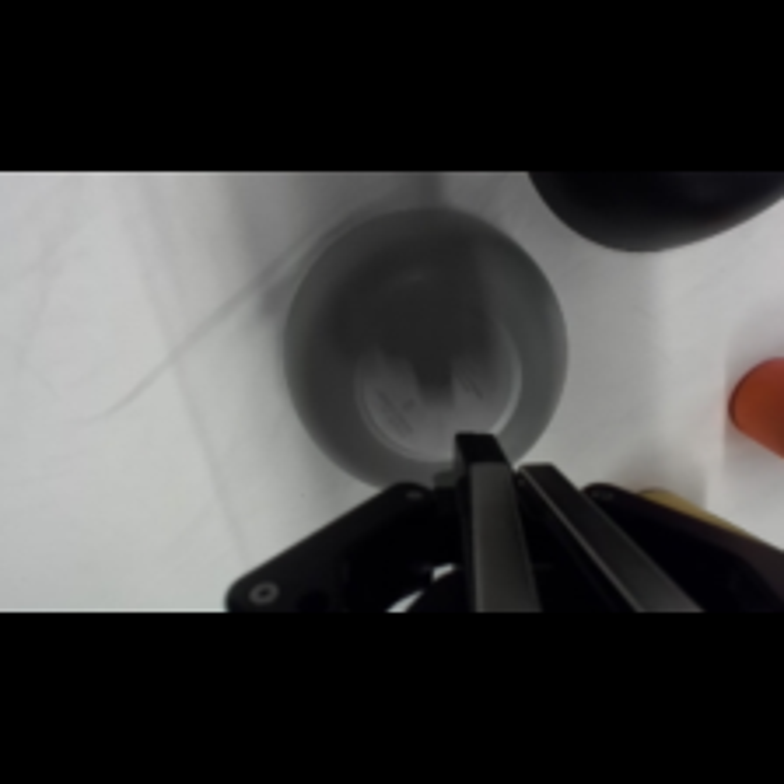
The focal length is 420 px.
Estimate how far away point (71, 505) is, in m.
0.287
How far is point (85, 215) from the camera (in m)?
0.239
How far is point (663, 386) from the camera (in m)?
0.292
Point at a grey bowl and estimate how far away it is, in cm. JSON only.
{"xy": [418, 330], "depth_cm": 20.7}
